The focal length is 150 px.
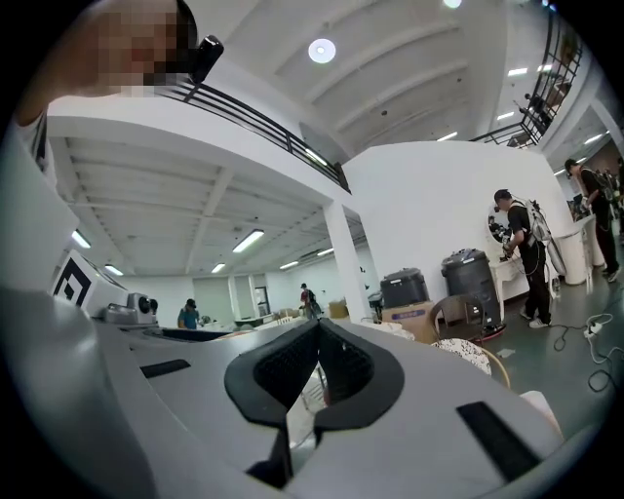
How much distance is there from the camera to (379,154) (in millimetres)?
2516

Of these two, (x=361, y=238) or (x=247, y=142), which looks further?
(x=361, y=238)

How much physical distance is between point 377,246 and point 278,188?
191.5 cm

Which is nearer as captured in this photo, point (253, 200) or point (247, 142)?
point (247, 142)

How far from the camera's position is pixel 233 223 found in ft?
7.913

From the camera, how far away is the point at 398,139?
188.14 inches

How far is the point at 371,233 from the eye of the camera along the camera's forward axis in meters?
2.621

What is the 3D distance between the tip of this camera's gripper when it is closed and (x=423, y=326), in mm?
1809

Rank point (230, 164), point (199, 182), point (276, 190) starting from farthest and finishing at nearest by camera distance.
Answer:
point (276, 190) > point (199, 182) > point (230, 164)

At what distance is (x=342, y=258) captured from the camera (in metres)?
1.976

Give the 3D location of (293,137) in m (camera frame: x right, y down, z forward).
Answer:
(-0.383, -1.873, 2.128)

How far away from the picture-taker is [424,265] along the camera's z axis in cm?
200.4

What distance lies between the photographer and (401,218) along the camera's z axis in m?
2.277

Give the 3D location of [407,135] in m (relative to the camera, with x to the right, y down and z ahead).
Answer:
(3.687, -4.614, 4.575)

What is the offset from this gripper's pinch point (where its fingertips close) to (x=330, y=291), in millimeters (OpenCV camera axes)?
(510, 1570, 5289)

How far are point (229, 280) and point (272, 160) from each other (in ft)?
16.302

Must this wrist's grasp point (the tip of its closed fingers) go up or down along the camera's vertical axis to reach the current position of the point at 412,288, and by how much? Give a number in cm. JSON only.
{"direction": "down", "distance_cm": 42.3}

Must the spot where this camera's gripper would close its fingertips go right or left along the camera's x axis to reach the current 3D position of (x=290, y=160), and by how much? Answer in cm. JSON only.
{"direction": "left", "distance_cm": 30.0}

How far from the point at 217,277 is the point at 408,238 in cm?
591.0

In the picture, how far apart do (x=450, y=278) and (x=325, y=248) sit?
3.906 m

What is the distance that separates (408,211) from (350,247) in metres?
1.231

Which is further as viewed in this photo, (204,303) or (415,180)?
(204,303)

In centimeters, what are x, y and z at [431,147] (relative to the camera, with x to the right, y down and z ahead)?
(201.6, -178.0, 188.9)

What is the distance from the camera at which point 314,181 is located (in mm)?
1803

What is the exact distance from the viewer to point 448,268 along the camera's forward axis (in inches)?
53.33

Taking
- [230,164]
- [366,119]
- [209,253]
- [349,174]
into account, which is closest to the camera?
[230,164]

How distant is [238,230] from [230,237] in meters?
0.411
